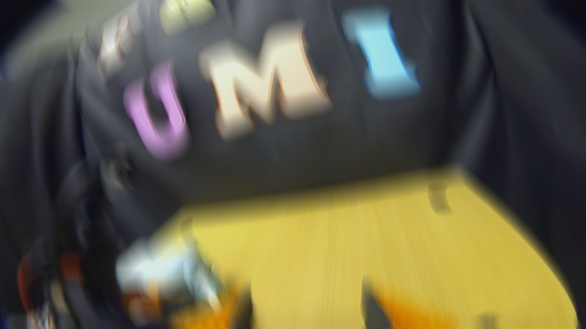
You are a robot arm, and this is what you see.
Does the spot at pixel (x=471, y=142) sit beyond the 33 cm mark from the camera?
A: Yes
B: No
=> A: Yes
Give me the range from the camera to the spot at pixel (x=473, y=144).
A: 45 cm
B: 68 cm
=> B: 68 cm
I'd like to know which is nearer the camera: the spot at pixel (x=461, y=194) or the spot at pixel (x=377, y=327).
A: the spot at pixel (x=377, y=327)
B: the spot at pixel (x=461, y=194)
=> A: the spot at pixel (x=377, y=327)
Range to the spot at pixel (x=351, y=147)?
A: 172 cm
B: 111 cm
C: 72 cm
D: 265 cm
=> C: 72 cm
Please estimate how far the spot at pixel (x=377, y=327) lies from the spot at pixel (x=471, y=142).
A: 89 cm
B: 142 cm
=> A: 89 cm
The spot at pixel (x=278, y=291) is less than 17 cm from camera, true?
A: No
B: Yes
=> A: No
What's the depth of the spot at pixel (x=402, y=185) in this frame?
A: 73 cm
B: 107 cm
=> A: 73 cm
